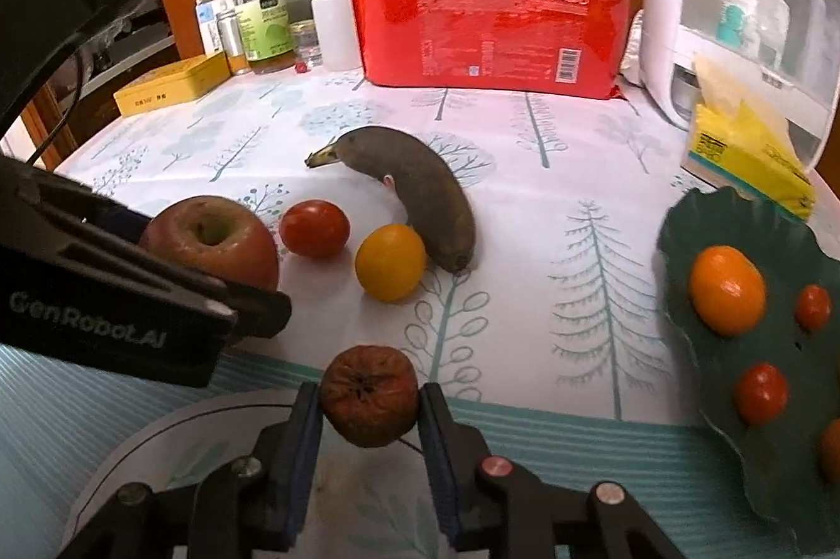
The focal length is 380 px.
### More than 0.06 m wide: is that true of the wrinkled brown fruit? (Y/N)
N

### The wrinkled brown fruit vs the dark green leaf-shaped dish, which is nearer the lens? Tell me briefly.
The wrinkled brown fruit sits closer.

### how far apart the dark green leaf-shaped dish @ (682, 238) and the white leaf-print plate @ (217, 426)
No need to be exact. Tell me briefly.
Estimated: 0.25 m.

